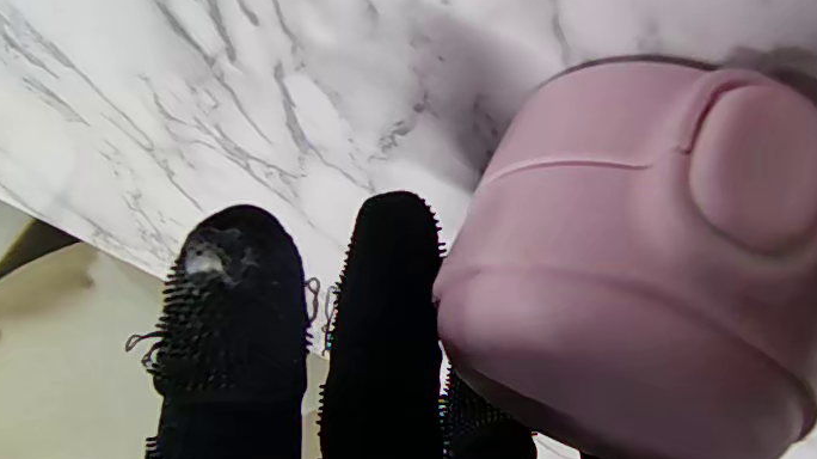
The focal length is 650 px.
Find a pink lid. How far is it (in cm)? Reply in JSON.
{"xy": [651, 264], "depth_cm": 7.9}
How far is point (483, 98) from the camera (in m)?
0.123
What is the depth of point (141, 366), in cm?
40.5
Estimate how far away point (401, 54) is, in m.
0.121
